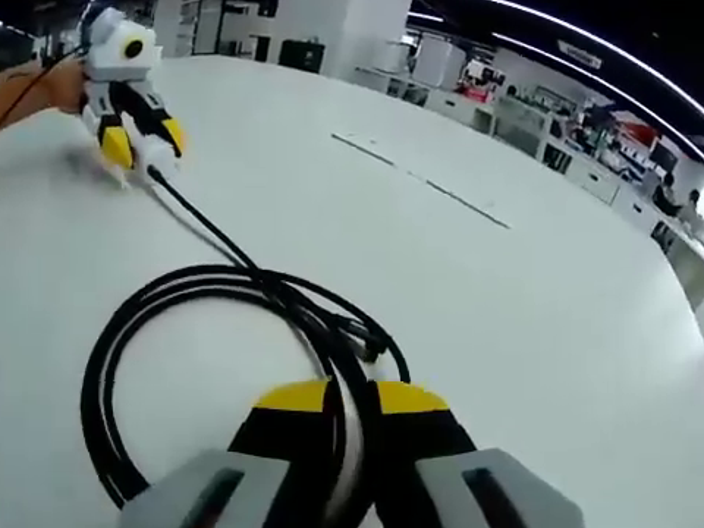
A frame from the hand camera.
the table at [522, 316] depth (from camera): 21.8cm.
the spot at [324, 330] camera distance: 16.3cm.
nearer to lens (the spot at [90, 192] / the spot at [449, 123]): The spot at [90, 192].
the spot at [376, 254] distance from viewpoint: 23.8cm.
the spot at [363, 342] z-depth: 17.0cm.
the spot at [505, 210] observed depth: 38.0cm.
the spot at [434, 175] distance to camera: 40.9cm.
